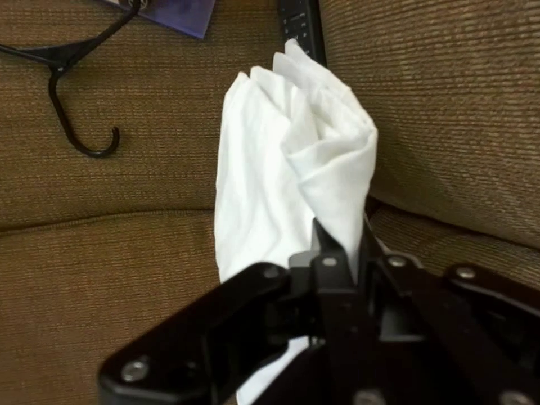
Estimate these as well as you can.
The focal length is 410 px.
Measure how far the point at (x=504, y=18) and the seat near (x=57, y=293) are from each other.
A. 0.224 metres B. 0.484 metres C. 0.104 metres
B

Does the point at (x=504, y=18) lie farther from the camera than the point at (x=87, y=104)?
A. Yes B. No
B

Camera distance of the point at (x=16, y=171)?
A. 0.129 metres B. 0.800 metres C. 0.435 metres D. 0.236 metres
C

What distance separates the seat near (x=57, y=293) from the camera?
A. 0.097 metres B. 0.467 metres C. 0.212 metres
B

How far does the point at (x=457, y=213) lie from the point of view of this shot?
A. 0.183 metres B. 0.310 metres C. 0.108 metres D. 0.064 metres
B

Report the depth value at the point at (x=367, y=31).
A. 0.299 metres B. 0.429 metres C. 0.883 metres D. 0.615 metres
A

